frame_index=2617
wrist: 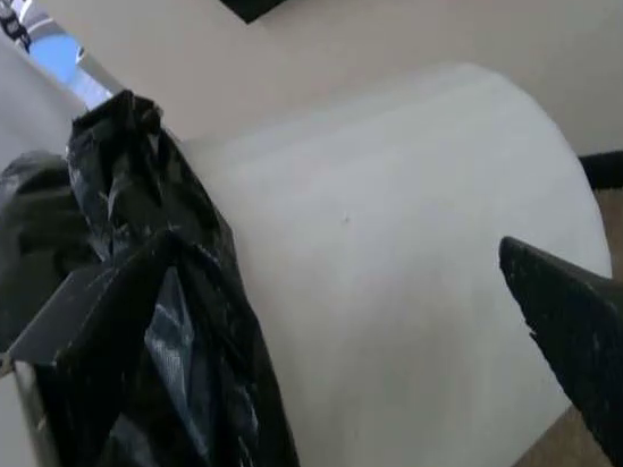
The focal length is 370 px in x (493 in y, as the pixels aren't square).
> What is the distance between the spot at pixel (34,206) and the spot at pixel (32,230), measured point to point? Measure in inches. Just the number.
0.3
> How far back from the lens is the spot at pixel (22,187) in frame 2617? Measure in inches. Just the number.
5.6
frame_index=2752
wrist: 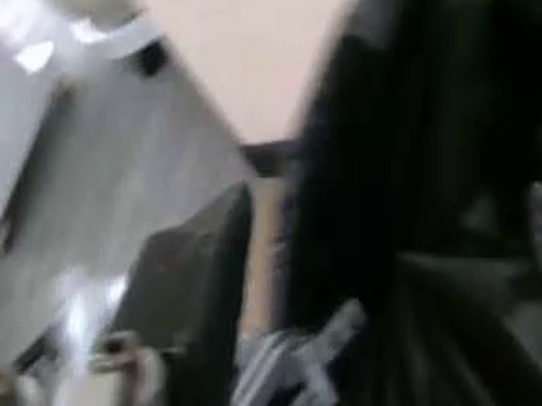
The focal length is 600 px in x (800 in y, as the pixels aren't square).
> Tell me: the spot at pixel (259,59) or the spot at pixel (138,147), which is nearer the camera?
spot at pixel (259,59)
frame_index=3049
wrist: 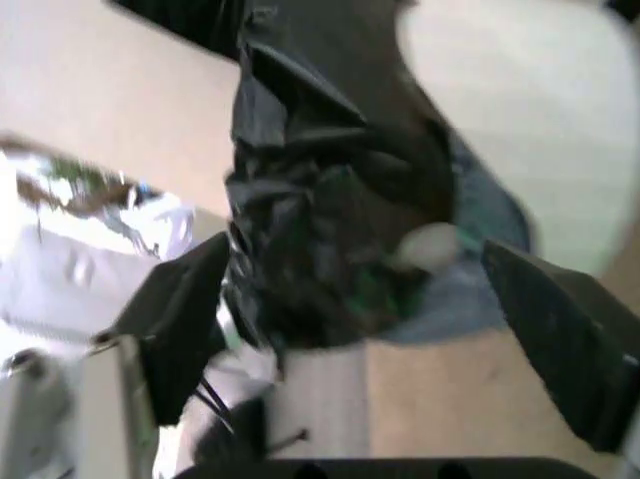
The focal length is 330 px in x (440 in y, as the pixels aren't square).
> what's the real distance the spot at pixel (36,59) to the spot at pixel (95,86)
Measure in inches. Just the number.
3.4
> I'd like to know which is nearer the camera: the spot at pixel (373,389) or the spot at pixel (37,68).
spot at pixel (37,68)
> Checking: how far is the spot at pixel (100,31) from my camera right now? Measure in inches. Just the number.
19.9
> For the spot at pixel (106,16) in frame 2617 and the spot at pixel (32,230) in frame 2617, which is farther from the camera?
spot at pixel (106,16) in frame 2617
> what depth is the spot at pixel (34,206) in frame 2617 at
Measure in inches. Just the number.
5.4
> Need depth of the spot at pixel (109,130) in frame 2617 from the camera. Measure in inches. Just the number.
5.4
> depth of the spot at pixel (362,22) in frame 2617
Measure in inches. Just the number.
18.2
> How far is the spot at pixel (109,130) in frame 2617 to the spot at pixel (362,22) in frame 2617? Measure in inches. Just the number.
15.4
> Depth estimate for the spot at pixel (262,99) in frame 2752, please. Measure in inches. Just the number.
31.9
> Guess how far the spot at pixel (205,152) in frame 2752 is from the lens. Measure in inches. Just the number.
40.7
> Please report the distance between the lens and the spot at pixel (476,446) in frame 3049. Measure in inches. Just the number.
20.8
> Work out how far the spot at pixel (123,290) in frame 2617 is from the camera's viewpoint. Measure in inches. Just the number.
3.5
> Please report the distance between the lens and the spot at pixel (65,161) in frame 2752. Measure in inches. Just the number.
50.6
